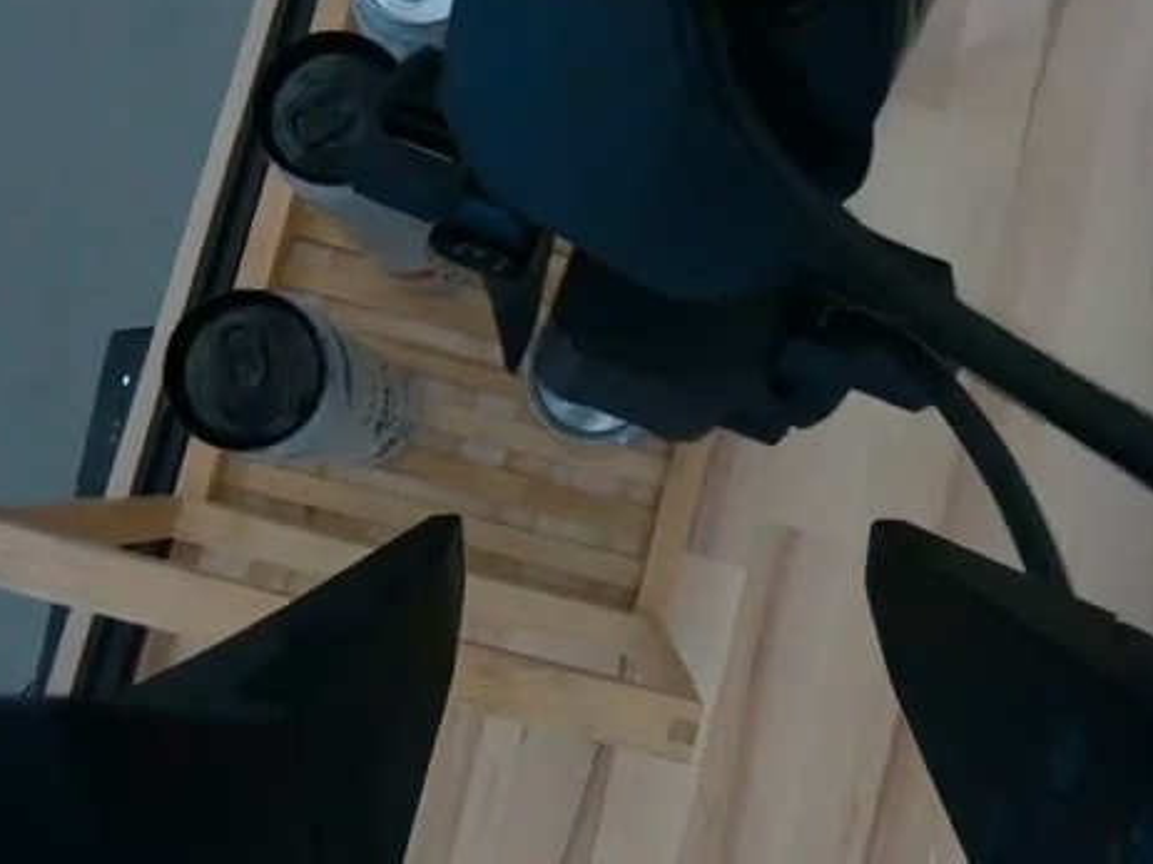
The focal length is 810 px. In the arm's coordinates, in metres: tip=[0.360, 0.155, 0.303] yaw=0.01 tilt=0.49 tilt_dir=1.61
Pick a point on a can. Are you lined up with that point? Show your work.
Can: at (285, 392)
Where the gripper would land: (645, 547)
Error right in the image ≈ -0.120 m
Error up in the image ≈ 0.051 m
Image right, in the arm's axes = (cos(yaw), sin(yaw)) = (cos(0.01), sin(0.01)) = (1.000, 0.010)
Image up, in the arm's axes = (-sin(yaw), cos(yaw)) = (-0.010, 1.000)
Move = error right × image right + error up × image up = -0.120 × (1.000, 0.010) + 0.051 × (-0.010, 1.000) = (-0.121, 0.050) m
Target = tip + move = (0.360, 0.155) + (-0.121, 0.050) = (0.239, 0.205) m
Length of the move = √((-0.121)² + 0.050²) = 0.131 m
Lined up (within 0.02 m)? 0.131 ≥ 0.02, so no
